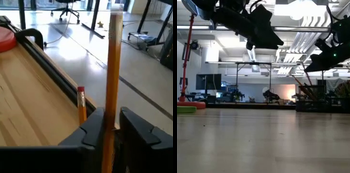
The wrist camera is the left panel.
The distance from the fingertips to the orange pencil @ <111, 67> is 34mm.
